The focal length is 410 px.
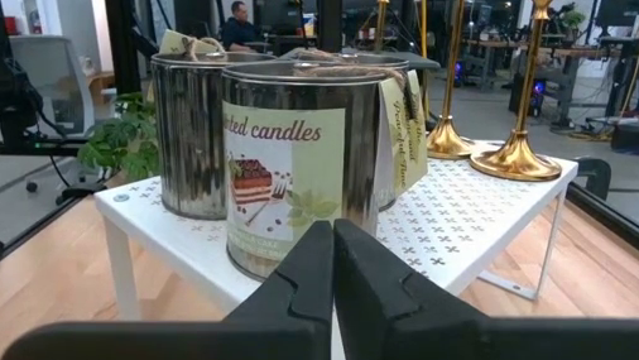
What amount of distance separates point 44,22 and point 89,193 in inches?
184.97

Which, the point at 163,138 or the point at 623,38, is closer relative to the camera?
the point at 163,138

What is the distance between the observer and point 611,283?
0.436 metres

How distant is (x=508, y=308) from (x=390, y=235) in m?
0.231

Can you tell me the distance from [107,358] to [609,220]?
0.657m

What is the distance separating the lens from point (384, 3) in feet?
1.274

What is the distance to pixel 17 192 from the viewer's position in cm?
252.1

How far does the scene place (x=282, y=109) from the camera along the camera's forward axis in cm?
15.1

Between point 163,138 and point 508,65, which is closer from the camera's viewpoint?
point 163,138

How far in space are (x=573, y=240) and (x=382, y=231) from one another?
40.0 centimetres

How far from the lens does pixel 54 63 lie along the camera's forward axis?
6.895 feet

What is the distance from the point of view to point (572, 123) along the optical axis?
14.609 ft

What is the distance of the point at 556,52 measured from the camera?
4.341 meters

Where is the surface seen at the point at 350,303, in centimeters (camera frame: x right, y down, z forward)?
(0.6, 2.5, 8.6)

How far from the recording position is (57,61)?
210.0 cm

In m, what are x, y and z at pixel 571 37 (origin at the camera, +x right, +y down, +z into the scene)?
(2.581, -1.469, 4.292)

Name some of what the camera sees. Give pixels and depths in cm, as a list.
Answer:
- tins (279, 177): 16.0 cm

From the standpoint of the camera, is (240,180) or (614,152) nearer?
(240,180)
